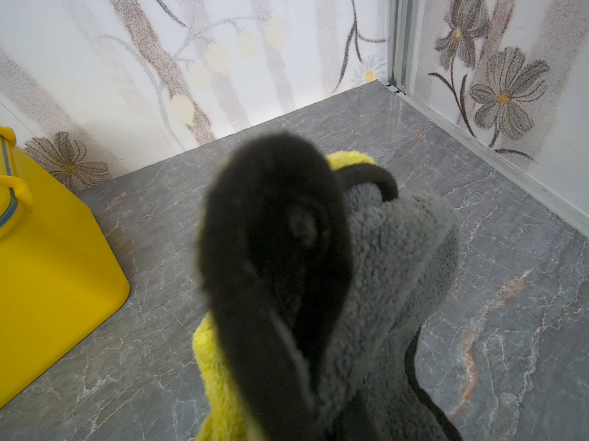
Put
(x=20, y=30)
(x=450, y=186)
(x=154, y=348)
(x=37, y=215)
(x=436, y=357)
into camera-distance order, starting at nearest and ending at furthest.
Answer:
(x=436, y=357) → (x=37, y=215) → (x=154, y=348) → (x=450, y=186) → (x=20, y=30)

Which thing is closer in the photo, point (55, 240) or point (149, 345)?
point (55, 240)

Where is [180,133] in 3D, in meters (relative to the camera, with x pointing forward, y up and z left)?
(0.433, 0.139, 0.190)

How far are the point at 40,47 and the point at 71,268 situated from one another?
0.963 ft

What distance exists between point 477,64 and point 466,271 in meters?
0.293

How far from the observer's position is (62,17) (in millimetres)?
319

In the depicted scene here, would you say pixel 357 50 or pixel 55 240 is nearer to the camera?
pixel 55 240

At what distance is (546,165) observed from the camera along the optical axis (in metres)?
0.284

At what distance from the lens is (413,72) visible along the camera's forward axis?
0.432 metres

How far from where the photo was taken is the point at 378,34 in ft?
1.304

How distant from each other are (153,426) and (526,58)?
505 mm

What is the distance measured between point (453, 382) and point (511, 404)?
0.035 metres

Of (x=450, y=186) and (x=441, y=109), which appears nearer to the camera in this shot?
(x=450, y=186)

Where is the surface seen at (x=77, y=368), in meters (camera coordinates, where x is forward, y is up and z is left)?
(0.252, -0.129, 0.202)

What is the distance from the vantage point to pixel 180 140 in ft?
1.438

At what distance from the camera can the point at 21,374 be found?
0.234 meters

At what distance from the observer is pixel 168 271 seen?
29.4 centimetres

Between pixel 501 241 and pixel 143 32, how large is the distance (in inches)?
19.17

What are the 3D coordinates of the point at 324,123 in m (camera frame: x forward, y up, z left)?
(0.403, 0.149, -0.051)

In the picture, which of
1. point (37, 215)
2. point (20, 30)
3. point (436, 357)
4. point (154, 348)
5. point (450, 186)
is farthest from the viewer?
point (20, 30)

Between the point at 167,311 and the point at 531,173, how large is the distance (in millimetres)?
463

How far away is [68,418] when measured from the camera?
22.7cm

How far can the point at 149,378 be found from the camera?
8.99 inches
